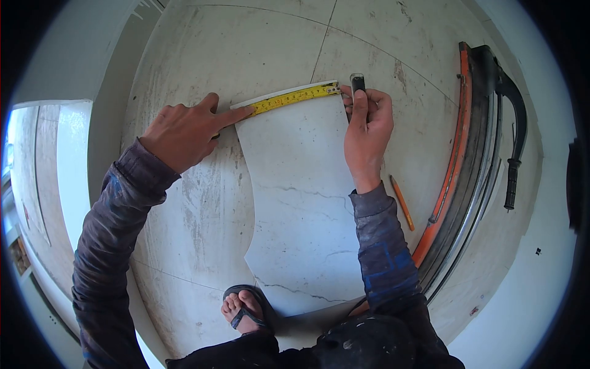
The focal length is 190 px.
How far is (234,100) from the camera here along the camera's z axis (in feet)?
0.90

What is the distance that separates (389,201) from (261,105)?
23.9 cm

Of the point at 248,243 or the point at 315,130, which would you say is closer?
the point at 315,130

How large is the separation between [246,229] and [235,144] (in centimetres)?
15.5

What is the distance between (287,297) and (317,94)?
16.69 inches

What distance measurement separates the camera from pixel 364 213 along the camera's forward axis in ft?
0.86

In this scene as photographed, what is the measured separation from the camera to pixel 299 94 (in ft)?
0.89

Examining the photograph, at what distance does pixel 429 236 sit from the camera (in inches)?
15.00

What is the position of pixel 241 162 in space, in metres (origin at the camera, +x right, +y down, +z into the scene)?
(-0.086, -0.040, 0.305)

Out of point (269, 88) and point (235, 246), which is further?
point (235, 246)

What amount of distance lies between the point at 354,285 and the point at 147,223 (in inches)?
19.30

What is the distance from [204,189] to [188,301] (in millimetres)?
329

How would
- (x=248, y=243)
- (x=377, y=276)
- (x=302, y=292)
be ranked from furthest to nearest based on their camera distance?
(x=302, y=292), (x=248, y=243), (x=377, y=276)

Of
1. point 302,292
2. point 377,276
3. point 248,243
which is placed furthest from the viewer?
point 302,292

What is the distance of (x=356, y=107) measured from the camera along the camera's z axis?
0.24 metres

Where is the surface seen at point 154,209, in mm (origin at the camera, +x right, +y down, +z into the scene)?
(-279, 47, 305)

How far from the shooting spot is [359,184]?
0.25 metres

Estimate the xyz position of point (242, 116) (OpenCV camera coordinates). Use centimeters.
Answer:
(-7.2, -10.0, 25.2)

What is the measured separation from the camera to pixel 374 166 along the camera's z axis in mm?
241

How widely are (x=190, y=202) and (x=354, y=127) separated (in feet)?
0.99

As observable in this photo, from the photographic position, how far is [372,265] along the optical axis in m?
0.27

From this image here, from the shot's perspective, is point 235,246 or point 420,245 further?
point 420,245

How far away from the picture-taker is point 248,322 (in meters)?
0.35
